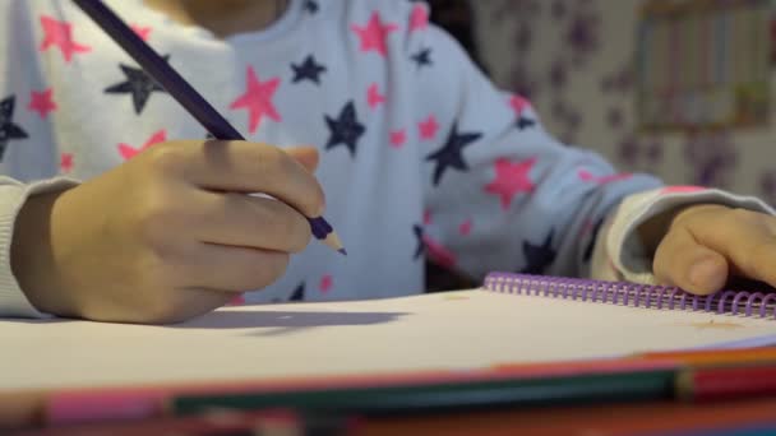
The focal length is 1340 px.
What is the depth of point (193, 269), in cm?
51.2
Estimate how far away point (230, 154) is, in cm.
51.4
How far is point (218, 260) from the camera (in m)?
0.517
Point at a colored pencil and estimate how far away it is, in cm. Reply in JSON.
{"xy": [449, 397], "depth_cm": 34.5}
